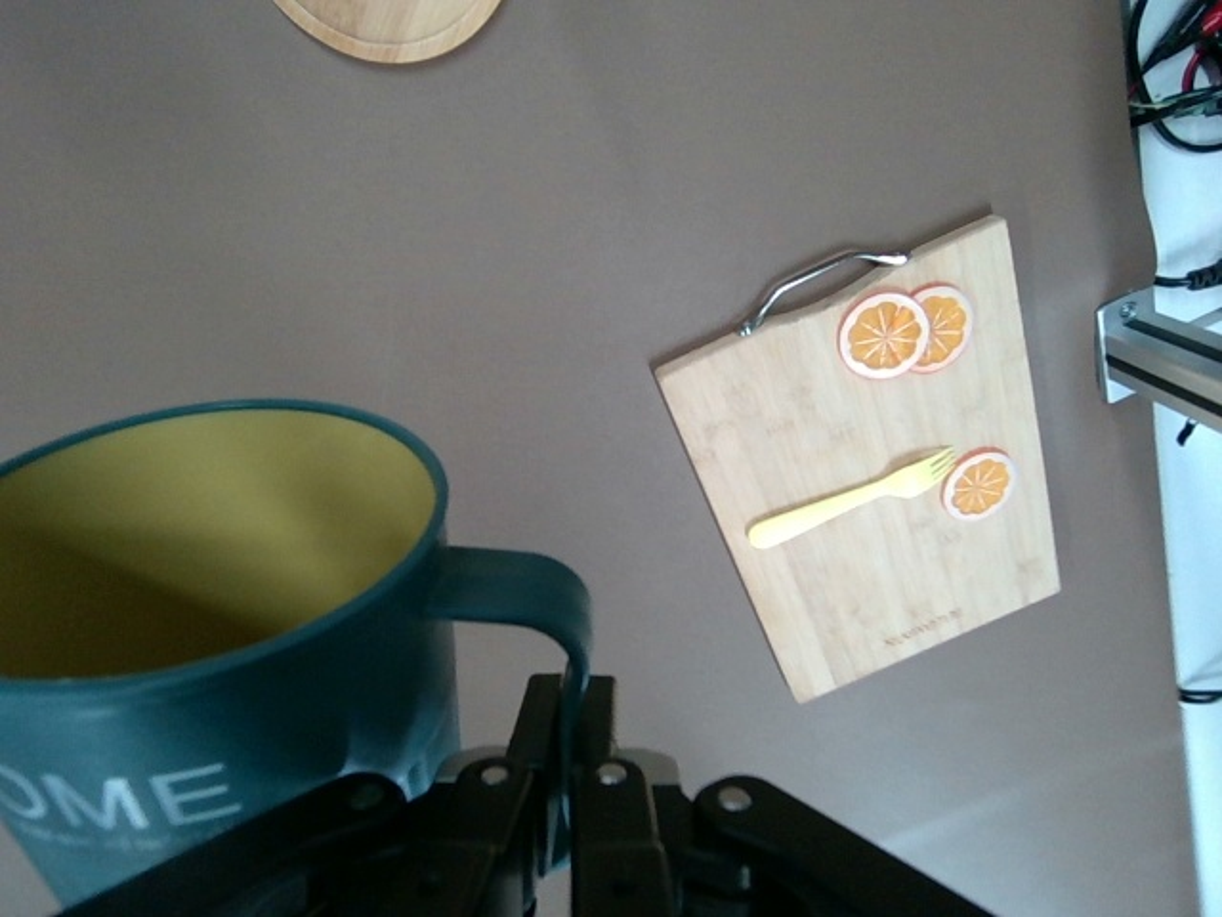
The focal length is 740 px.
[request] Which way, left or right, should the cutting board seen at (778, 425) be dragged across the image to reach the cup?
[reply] Left.
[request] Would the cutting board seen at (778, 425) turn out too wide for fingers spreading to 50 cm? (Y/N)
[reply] N.
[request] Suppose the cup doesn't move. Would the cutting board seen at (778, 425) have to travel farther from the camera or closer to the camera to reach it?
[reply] Closer.
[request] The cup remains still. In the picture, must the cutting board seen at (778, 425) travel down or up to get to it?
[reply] Down.
